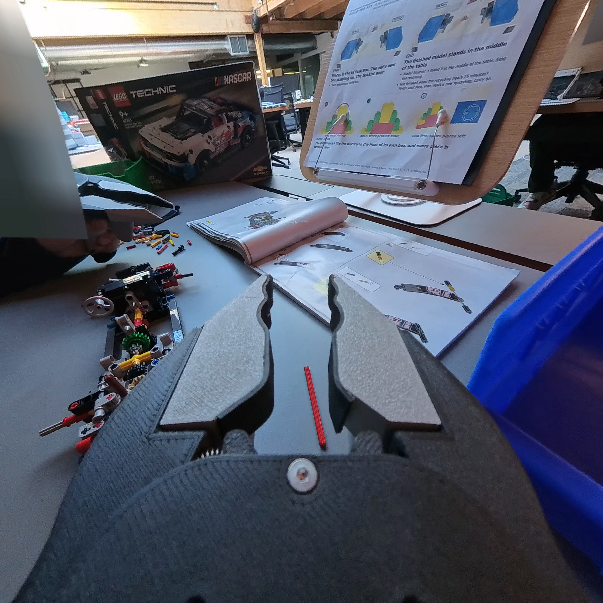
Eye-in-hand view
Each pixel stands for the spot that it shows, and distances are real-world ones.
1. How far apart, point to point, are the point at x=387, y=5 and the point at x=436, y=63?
139 mm
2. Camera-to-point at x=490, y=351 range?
105 mm
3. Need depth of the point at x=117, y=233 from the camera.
363 mm
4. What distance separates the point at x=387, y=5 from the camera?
364 mm
